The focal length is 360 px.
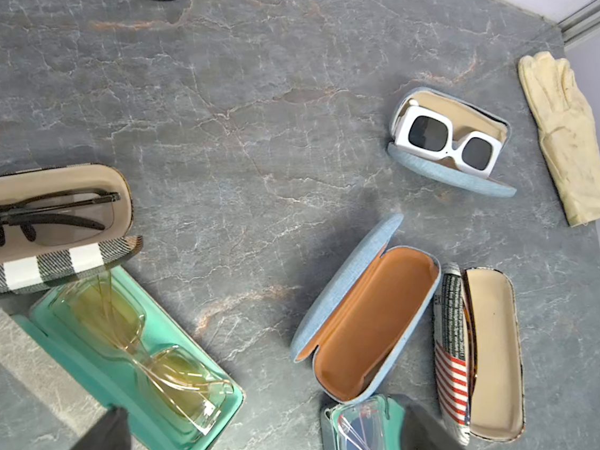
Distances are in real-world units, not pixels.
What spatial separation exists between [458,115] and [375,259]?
7.92 inches

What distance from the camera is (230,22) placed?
1.169 ft

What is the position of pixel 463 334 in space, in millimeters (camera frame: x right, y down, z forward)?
(149, 96, 358)

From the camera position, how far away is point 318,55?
40.1 cm

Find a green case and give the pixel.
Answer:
[65,346]

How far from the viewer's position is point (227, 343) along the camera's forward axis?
0.991 ft

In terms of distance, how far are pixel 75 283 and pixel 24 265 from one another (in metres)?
0.07

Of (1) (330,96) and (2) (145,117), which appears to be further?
(1) (330,96)

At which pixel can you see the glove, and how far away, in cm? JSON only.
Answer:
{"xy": [566, 142], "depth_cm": 57.1}

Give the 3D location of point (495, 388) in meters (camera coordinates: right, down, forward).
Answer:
(0.197, 0.158, 0.398)

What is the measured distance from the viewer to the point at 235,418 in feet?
0.97

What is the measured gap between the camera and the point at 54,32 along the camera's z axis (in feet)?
0.90

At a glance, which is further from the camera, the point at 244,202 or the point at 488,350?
the point at 488,350

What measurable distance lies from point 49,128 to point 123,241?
0.13 meters

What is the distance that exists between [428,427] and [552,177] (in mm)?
586

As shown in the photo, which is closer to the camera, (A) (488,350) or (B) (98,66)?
(B) (98,66)

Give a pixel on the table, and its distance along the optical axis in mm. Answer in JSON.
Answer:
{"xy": [239, 75], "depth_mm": 351}

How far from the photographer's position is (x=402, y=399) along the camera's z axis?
376 mm

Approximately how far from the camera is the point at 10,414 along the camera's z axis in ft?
0.73

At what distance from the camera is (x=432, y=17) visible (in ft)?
1.65
